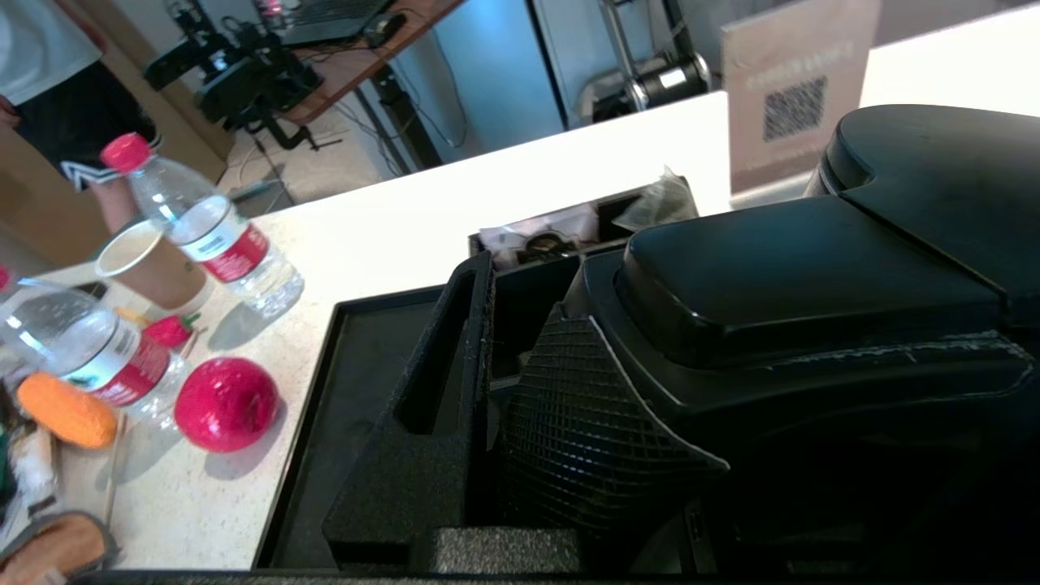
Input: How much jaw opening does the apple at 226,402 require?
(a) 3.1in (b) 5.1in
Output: a
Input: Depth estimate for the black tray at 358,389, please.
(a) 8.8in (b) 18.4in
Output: b
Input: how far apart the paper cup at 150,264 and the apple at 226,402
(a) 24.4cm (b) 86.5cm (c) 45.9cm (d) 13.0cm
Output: a
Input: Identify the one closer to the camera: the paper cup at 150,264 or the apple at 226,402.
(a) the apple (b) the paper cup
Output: a
